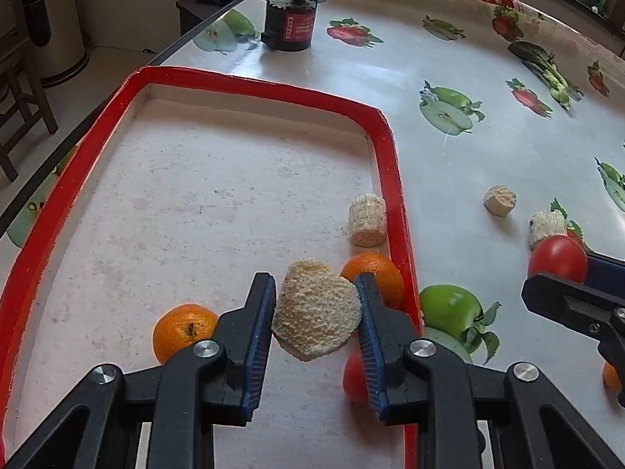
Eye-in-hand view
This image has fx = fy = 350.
Operator: To shrink the gap between the orange seen at column 184, row 325 and the beige spongy chunk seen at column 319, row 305, which way in the picture should the orange seen at column 184, row 325 be slid, right or left?
Robot: right
Operator: Swinging the camera right or left: which one points it more at the orange seen at column 184, row 325?
Robot: left
Operator: Which side of the image centre has room free of the red tomato seen at column 560, row 254, right or left?
Robot: left
Operator: Suppose the red tomato seen at column 560, row 254 was accidentally set down in the beige spongy chunk's spot. To return it, should it go right or left in this view?
Robot: right
